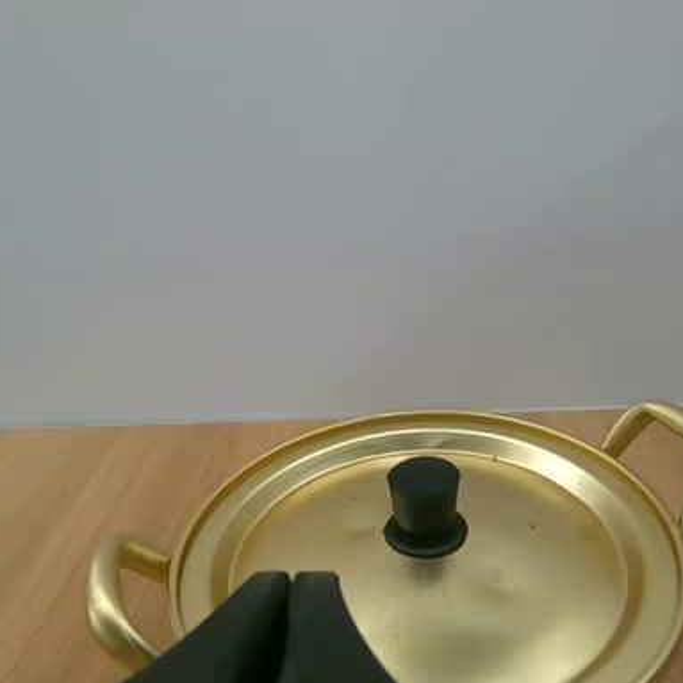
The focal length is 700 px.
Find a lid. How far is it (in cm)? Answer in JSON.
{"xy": [512, 569], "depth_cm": 21.6}
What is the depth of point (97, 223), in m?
0.389
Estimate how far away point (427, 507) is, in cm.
21.3
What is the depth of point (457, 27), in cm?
32.8
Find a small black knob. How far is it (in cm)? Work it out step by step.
Position in the image: (425, 525)
Edges: (425, 457), (425, 557)
Size in the image = 557 - 457 = 100 px
Actual size ≈ 3.2 cm
Depth = focal length * actual size / size in the image = 700 * 3.2 / 100 = 22.4 cm
